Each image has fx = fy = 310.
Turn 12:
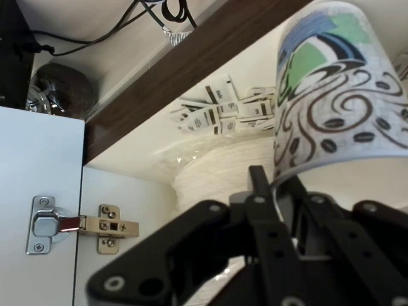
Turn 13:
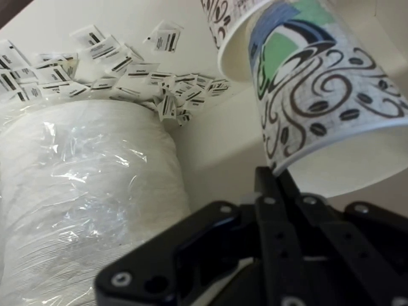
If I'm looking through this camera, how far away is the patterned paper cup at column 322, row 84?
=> 14.7 cm
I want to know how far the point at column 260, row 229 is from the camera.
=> 10.0 cm
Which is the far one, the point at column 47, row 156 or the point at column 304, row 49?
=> the point at column 47, row 156
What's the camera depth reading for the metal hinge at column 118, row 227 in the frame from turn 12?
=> 34.8 cm
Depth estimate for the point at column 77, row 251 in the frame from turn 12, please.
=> 32.3 cm
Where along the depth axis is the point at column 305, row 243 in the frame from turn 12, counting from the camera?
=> 12.6 cm
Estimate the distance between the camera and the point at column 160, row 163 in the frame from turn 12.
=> 37.1 cm
